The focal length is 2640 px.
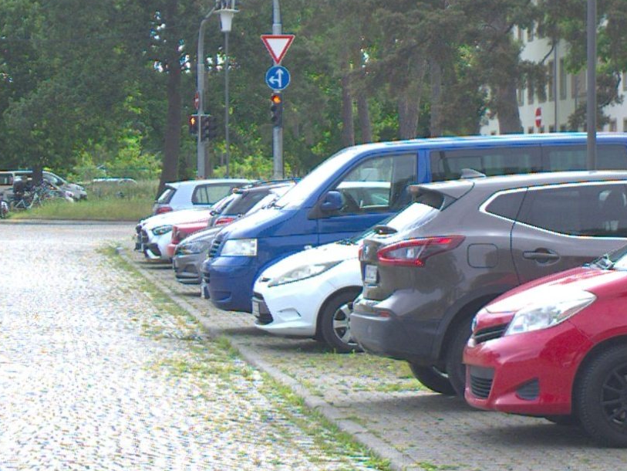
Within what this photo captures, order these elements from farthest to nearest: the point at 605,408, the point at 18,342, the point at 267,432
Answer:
1. the point at 18,342
2. the point at 267,432
3. the point at 605,408

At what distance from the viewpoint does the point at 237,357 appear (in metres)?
23.3

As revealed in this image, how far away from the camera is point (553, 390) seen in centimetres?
1505

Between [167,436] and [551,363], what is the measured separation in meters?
2.29

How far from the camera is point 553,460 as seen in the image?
14.9m

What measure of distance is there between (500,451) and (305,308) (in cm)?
889

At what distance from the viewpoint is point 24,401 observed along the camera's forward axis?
57.8 feet

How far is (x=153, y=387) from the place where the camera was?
19.4 m

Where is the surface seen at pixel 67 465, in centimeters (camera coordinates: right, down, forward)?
(-129, 120, 1384)

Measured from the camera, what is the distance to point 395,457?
15.1 m

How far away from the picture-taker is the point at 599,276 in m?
15.9

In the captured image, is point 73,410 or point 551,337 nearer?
point 551,337

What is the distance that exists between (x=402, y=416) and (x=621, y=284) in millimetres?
2805

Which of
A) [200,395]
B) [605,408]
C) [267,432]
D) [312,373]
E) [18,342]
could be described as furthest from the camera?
[18,342]

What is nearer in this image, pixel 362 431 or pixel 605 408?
pixel 605 408

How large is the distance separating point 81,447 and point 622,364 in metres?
3.10

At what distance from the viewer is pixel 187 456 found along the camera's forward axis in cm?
1443

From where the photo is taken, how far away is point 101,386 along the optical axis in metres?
19.1

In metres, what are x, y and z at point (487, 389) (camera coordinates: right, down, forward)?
(1.05, 0.93, 16.11)

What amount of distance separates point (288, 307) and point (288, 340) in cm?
178

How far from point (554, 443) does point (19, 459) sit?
338 centimetres

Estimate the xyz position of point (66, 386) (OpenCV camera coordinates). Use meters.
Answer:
(-1.78, 1.08, 19.02)

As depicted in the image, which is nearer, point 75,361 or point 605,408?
point 605,408
